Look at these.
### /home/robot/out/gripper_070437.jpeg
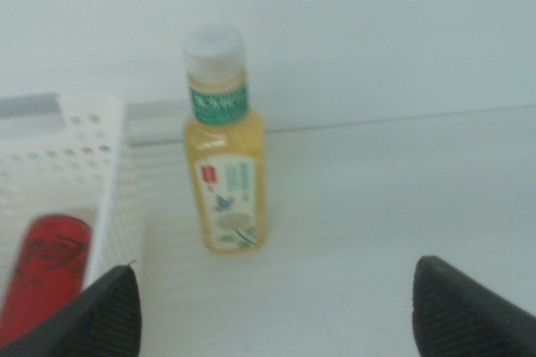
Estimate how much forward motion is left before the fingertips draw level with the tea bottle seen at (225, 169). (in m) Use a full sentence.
The forward offset of the tea bottle seen at (225, 169) from the gripper's fingertips along the gripper's axis is 0.202 metres.
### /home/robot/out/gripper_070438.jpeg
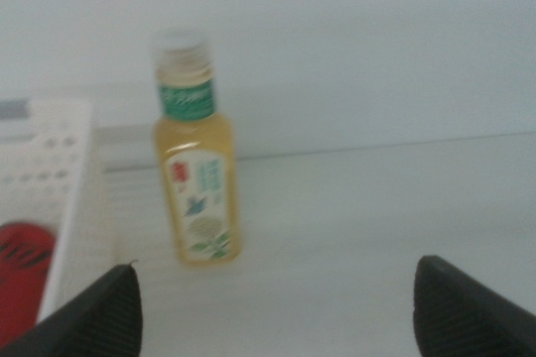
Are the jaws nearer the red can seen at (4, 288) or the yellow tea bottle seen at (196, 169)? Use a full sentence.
Comparing distances from the fingertips to the red can seen at (4, 288) and to the yellow tea bottle seen at (196, 169), the shorter one belongs to the yellow tea bottle.
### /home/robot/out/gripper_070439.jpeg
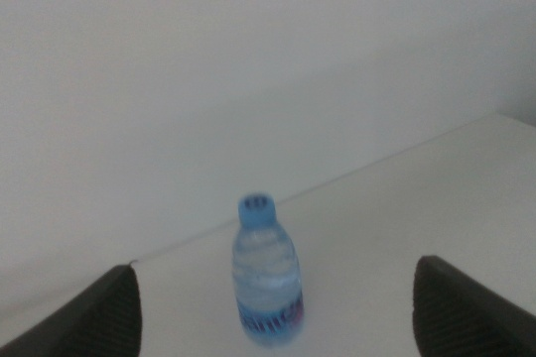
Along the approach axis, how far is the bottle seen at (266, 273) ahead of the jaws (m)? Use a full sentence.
Along where the gripper points, the separation between its tips and the bottle seen at (266, 273) is 0.224 metres.
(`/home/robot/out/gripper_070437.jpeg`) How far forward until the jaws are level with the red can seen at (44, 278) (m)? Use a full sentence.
Projected onto the approach axis, the distance from the fingertips to the red can seen at (44, 278) comes to 0.185 metres.
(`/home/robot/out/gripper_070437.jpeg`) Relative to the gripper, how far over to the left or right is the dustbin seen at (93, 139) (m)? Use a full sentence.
Lining my fingers up with the dustbin seen at (93, 139) takes a sideways move of 0.143 metres left.
